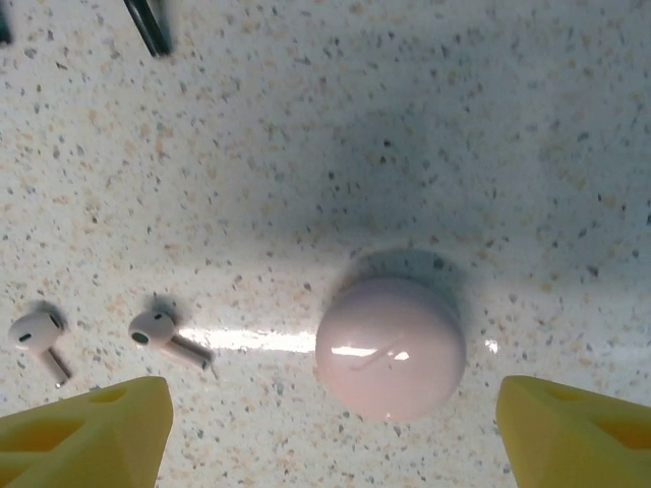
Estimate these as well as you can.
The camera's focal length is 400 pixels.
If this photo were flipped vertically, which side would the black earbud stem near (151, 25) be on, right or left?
left

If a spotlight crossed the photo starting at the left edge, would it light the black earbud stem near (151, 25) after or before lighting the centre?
before

